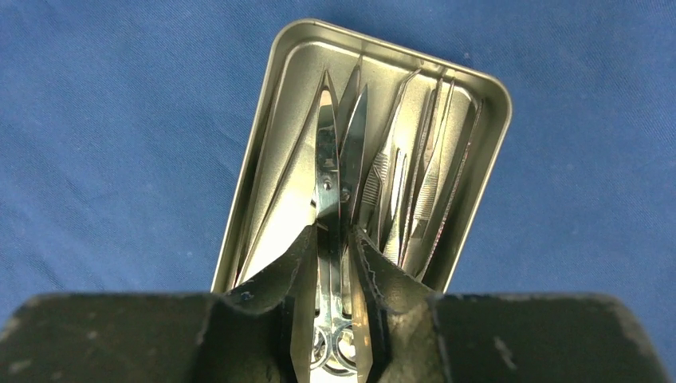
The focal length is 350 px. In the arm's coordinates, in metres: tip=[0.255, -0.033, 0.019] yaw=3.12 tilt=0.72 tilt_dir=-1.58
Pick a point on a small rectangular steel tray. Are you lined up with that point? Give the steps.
Small rectangular steel tray: pixel (316, 47)
Going straight down, the gripper lands at: (332, 231)
Gap right in the image ~ -0.007 m
Gap up in the image ~ 0.077 m
Image right, in the arm's axes = (cos(yaw), sin(yaw)) = (cos(3.12), sin(3.12)) = (-1.000, 0.022)
Image up, in the arm's axes = (-sin(yaw), cos(yaw)) = (-0.022, -1.000)
Move = gap right * image right + gap up * image up = -0.007 * (-1.000, 0.022) + 0.077 * (-0.022, -1.000) = (0.005, -0.077) m
Goal = tip + move = (0.255, -0.033) + (0.005, -0.077) = (0.260, -0.110) m
Distance to move = sqrt(0.005**2 + (-0.077)**2) = 0.077 m
Lined up (within 0.02 m)? 0.077 >= 0.02, so no
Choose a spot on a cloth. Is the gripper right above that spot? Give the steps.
Cloth: pixel (132, 75)
Going straight down, the gripper lands at: (332, 231)
Gap right in the image ~ -0.083 m
Gap up in the image ~ 0.066 m
Image right, in the arm's axes = (cos(yaw), sin(yaw)) = (cos(3.12), sin(3.12)) = (-1.000, 0.022)
Image up, in the arm's axes = (-sin(yaw), cos(yaw)) = (-0.022, -1.000)
Move = gap right * image right + gap up * image up = -0.083 * (-1.000, 0.022) + 0.066 * (-0.022, -1.000) = (0.082, -0.068) m
Goal = tip + move = (0.255, -0.033) + (0.082, -0.068) = (0.337, -0.101) m
Distance to move = sqrt(0.082**2 + (-0.068)**2) = 0.107 m
Lined up (within 0.02 m)? 0.107 >= 0.02, so no
